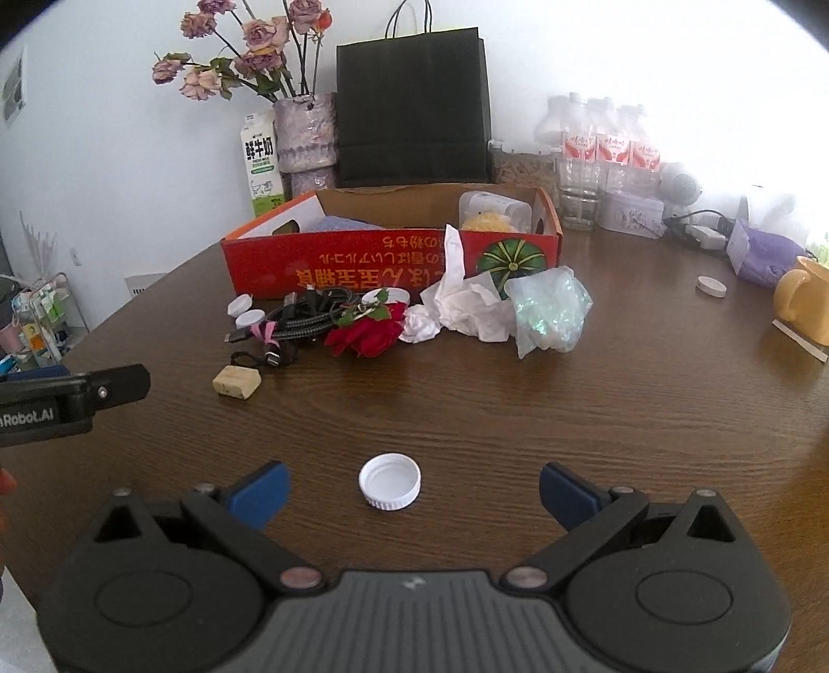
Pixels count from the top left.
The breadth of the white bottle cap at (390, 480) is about 3.1 cm.
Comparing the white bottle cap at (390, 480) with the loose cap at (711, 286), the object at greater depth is the loose cap.
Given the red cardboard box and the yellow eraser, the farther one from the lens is the red cardboard box.
